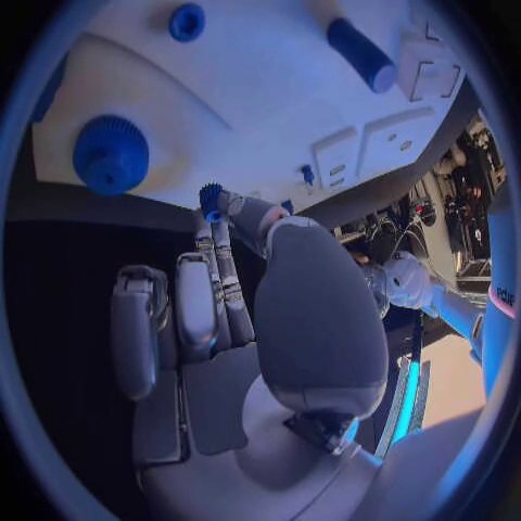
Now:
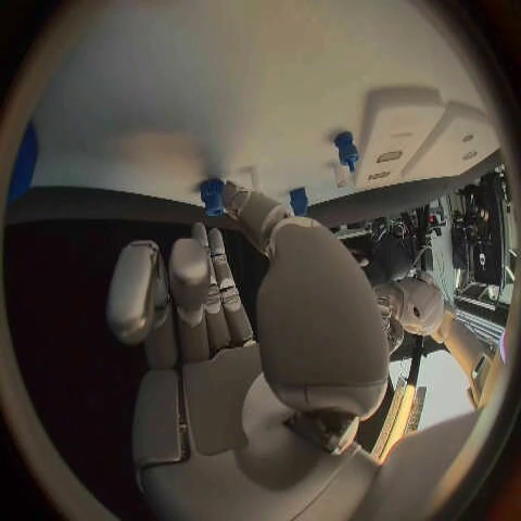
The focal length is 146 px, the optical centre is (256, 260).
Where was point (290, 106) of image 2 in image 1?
[274, 161]
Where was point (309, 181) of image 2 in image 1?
[292, 195]
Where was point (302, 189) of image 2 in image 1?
[288, 201]
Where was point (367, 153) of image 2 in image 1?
[321, 172]
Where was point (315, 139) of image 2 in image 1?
[289, 172]
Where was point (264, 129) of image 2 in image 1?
[262, 173]
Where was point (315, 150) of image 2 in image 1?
[290, 177]
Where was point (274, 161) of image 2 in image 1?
[268, 187]
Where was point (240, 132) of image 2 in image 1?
[251, 176]
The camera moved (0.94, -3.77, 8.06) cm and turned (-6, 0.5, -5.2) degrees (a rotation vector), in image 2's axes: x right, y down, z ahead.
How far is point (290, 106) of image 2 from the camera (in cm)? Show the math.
Same point in image 1: (274, 161)
Lens distortion: too large to triangulate
Depth ≈ 5.8 cm
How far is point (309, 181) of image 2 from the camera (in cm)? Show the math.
Same point in image 1: (292, 195)
Lens distortion: too large to triangulate
Depth ≈ 14.5 cm
